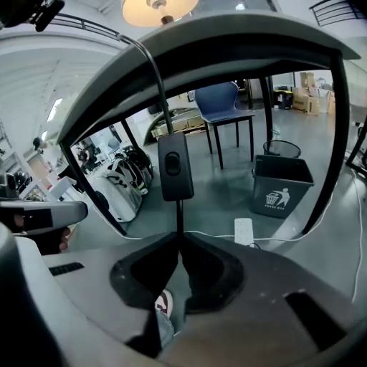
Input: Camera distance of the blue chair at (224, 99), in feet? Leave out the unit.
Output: 2.8
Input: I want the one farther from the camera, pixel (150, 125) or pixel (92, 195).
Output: pixel (150, 125)
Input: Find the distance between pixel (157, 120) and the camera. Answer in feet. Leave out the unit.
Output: 6.7
